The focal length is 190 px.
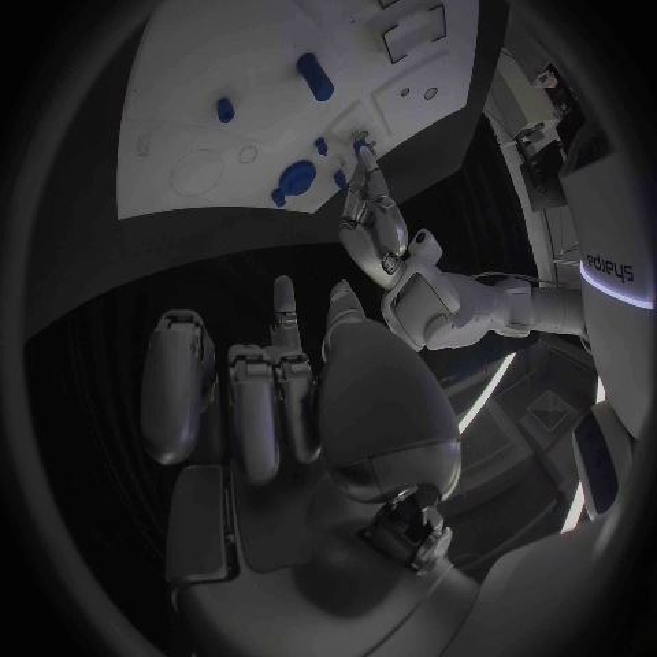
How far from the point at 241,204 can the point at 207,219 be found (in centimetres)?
5.8

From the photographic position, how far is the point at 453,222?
1.065m

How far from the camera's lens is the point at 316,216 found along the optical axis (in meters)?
0.468

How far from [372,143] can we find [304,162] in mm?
118

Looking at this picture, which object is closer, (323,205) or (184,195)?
(184,195)

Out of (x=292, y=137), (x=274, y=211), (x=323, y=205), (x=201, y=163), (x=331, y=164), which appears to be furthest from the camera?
(x=323, y=205)

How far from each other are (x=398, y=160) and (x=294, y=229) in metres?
0.302

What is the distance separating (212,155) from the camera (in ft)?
0.465

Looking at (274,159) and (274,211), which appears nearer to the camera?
(274,159)

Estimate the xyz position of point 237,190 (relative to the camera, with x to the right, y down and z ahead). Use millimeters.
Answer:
(-125, -158, 218)

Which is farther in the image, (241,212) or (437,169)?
(437,169)

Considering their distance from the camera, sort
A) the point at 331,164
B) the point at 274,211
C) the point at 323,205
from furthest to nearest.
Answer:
the point at 323,205 → the point at 274,211 → the point at 331,164

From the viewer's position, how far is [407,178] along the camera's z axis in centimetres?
45.7

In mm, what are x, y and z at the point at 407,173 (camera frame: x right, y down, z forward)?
(231, -349, 415)

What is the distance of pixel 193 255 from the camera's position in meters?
0.295

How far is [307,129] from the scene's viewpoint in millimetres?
177

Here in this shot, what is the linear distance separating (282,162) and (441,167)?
54.6 cm

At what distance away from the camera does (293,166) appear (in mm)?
229

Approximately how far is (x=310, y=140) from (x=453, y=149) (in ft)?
1.476

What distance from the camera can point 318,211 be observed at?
1.438 feet

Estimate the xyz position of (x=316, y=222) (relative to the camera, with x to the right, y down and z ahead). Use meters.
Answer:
(-0.023, -0.250, 0.507)

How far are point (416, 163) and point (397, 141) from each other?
0.169 metres

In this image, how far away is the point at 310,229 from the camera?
53.3cm
